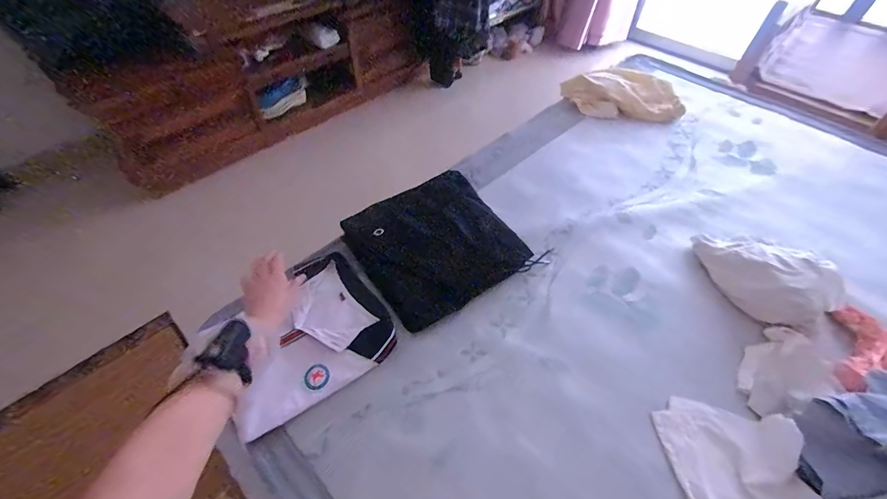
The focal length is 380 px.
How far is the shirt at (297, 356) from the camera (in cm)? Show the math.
Edges: (170, 385), (350, 265)
Actual span ~ 38.2 cm
Apparent span = sqrt((350 - 170)**2 + (385 - 265)**2) = 216 px
Depth = focal length * actual span / apparent span = 380 * 38.2 / 216 = 67.2 cm
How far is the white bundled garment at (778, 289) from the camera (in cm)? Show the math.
Edges: (694, 252), (846, 289)
Actual span ~ 31.5 cm
Apparent span = sqrt((846 - 694)**2 + (289 - 252)**2) = 156 px
Depth = focal length * actual span / apparent span = 380 * 31.5 / 156 = 76.7 cm
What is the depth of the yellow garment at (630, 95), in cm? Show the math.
Edges: (560, 90), (680, 99)
Actual span ~ 38.7 cm
Apparent span = sqrt((680 - 560)**2 + (99 - 90)**2) = 120 px
Depth = focal length * actual span / apparent span = 380 * 38.7 / 120 = 122.6 cm
